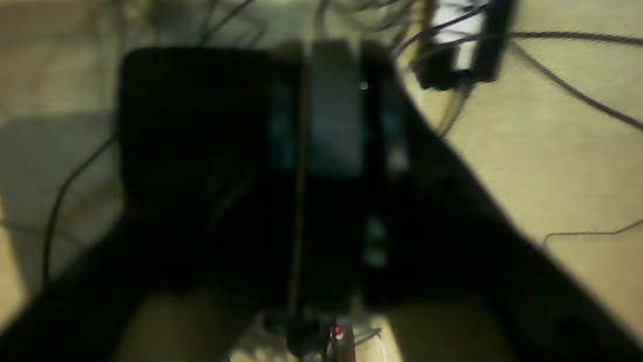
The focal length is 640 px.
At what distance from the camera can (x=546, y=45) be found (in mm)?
496

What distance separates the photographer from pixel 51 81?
1.489 feet

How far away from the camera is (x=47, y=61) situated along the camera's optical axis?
1.462 feet

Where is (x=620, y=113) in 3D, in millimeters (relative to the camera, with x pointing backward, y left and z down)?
(-533, -253, -58)

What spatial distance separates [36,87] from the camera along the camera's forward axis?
456 mm

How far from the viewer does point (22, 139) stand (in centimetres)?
47.9

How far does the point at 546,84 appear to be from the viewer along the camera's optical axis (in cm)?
51.5

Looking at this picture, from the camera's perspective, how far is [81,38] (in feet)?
1.433

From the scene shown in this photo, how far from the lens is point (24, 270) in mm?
549

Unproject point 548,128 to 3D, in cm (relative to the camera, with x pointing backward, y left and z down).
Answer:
(-54.0, -19.4, -4.5)

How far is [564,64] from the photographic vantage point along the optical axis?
1.660 feet
